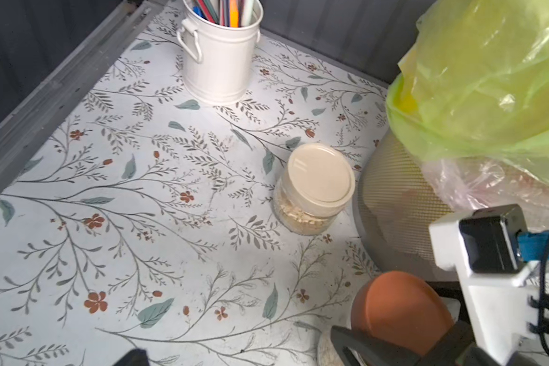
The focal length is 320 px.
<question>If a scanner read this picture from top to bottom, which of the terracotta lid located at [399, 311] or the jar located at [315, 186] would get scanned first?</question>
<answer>the jar</answer>
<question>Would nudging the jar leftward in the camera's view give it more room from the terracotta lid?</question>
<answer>yes</answer>
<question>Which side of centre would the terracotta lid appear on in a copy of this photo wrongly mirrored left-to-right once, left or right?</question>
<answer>left</answer>
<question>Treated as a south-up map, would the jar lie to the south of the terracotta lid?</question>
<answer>yes</answer>
